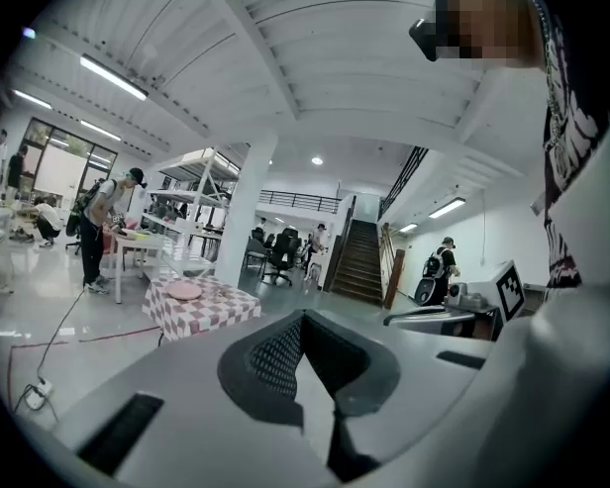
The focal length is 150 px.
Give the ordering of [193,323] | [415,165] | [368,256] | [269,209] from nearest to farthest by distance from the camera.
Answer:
[193,323] < [415,165] < [368,256] < [269,209]

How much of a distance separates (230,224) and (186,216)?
539.2cm

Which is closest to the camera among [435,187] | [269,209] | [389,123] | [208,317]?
[208,317]

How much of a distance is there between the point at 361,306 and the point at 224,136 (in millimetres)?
4112

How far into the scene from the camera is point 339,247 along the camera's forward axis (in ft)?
10.670

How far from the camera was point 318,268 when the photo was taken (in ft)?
13.296

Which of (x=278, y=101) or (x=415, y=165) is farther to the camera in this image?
(x=415, y=165)

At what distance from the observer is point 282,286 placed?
2.955 m

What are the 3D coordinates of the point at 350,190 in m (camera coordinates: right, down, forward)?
(2.133, -2.514, 6.635)

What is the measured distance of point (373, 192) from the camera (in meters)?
6.334

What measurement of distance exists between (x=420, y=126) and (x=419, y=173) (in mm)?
1239

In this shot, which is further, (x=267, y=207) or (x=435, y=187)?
(x=267, y=207)

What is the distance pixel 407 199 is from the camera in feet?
9.178

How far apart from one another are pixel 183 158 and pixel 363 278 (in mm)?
7008

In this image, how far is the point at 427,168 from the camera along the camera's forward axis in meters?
1.805

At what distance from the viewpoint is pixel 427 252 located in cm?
354.7

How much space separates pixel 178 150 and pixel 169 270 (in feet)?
9.715

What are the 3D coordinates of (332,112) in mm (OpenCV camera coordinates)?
(344, -1611, 1443)

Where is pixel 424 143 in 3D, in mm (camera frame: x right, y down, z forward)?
(1347, -1116, 1208)

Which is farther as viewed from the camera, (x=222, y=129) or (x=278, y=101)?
(x=222, y=129)

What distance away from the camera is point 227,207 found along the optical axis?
1758 mm

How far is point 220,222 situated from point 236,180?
208.83 inches

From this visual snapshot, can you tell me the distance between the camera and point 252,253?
10.876ft
